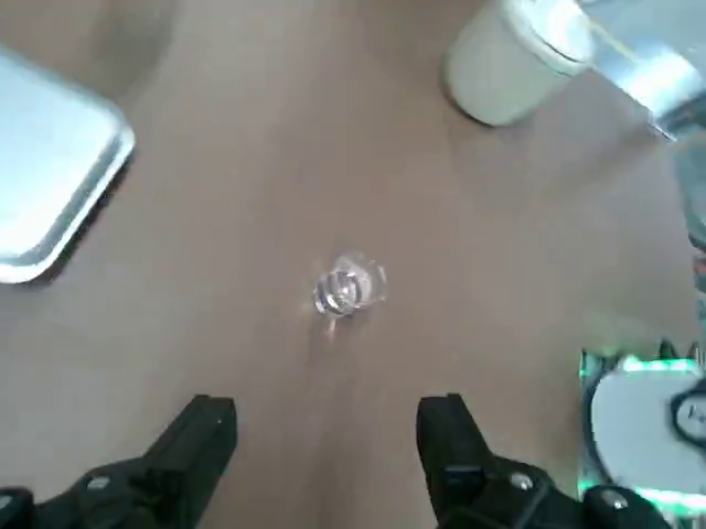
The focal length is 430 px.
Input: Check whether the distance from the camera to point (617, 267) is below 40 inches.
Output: yes
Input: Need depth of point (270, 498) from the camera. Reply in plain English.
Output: Point (270, 498) sits about 13 inches away.
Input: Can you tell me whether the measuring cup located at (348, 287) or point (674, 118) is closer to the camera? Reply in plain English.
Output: The measuring cup located at (348, 287) is nearer.
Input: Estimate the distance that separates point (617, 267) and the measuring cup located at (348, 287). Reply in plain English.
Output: Somewhere around 18 inches.
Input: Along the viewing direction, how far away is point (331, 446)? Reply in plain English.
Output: The camera is 14 inches from point (331, 446).
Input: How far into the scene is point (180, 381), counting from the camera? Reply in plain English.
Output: Estimated at 13 inches.
